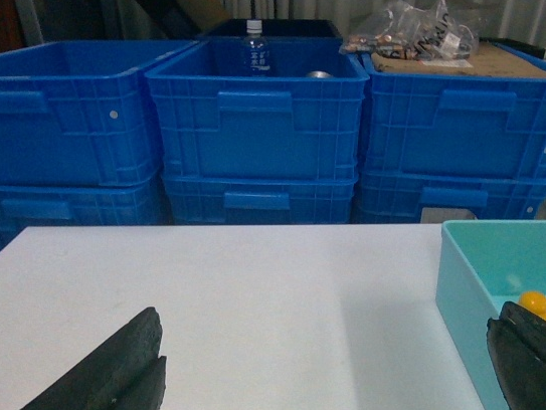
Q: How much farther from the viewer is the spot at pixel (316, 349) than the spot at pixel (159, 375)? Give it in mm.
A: ~308 mm.
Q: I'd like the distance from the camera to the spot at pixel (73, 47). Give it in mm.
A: ~883 mm.
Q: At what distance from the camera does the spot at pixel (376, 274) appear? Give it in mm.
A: ~506 mm.
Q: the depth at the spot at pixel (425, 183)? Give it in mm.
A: ~657 mm.
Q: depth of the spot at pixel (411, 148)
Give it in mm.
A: ~639 mm.
